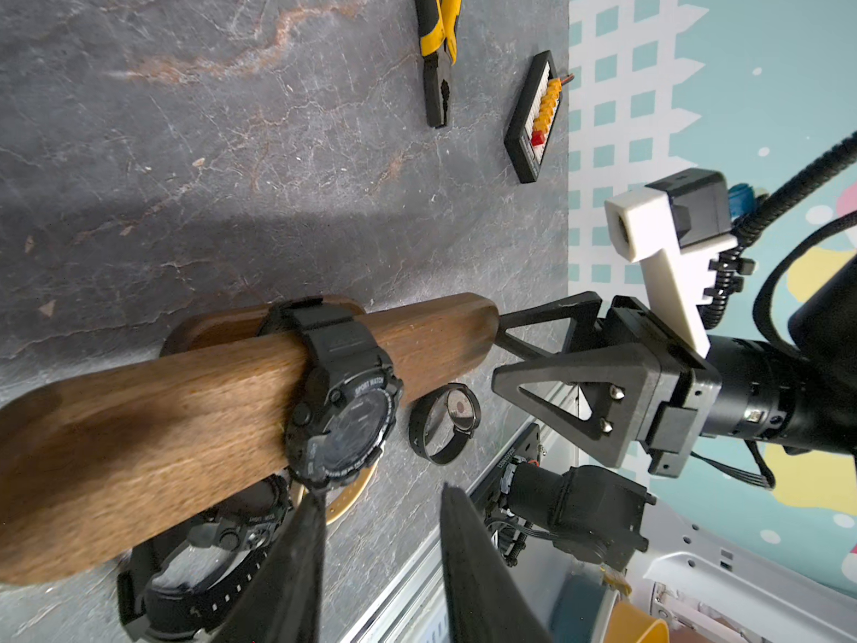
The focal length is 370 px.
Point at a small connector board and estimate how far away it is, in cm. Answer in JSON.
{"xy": [532, 122], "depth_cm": 43.4}
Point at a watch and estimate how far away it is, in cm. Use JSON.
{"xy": [342, 416], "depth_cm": 13.0}
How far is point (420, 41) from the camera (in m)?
0.303
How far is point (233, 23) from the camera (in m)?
0.193
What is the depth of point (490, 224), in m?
0.413
